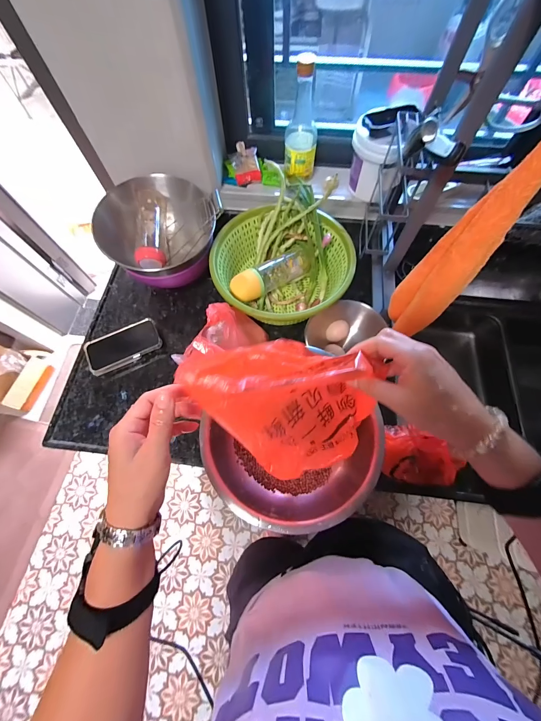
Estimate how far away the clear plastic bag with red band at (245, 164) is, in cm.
64.8
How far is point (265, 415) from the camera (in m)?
0.26
